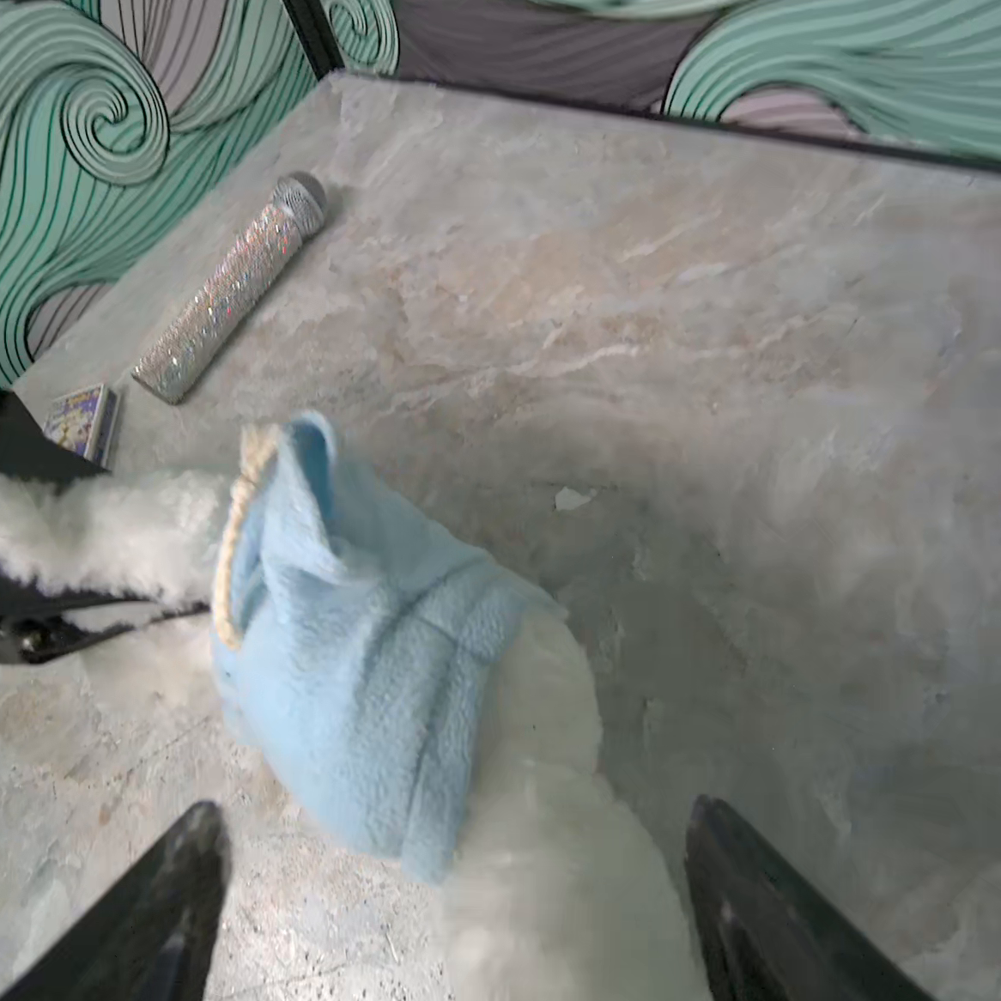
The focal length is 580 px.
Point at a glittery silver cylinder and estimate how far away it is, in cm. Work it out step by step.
Location: (173, 363)
Edges: (153, 393), (317, 181)
Span in the image = √((317 - 153)² + (393 - 181)²) = 268 px
True span ≈ 22.6 cm
Depth = focal length · true span / span in the image = 580 · 22.6 / 268 = 48.9 cm
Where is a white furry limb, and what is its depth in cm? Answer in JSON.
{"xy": [568, 928], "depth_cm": 13.3}
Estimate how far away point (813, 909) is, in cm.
7.0
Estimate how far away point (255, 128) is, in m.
0.70
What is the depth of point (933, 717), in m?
0.24
